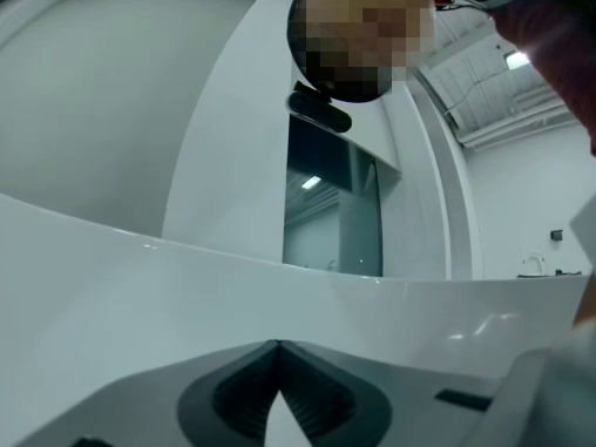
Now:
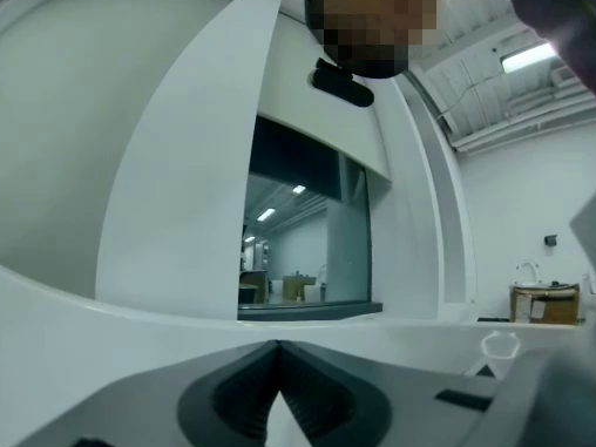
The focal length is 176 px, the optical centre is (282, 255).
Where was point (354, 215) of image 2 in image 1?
[366, 206]
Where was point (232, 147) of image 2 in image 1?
[269, 130]
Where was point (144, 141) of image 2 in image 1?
[197, 119]
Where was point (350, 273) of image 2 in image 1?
[361, 261]
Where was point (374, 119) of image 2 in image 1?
[383, 111]
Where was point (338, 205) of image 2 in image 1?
[349, 197]
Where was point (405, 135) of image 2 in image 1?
[413, 130]
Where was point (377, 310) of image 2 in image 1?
hidden
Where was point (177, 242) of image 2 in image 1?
[228, 199]
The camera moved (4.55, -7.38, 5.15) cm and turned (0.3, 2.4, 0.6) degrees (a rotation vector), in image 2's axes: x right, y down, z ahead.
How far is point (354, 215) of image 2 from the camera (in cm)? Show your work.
In image 1: (366, 206)
Lens distortion: small
Without the rotation = (366, 206) rotated by (-0.3, -2.4, -0.6) degrees = (357, 207)
Disparity in y = 207 - 215 = -8 px, too small to triangulate
Depth by eye ≈ 105.3 cm
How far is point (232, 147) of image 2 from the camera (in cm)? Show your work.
In image 1: (269, 130)
Lens distortion: too large to triangulate
Depth by eye ≈ 28.4 cm
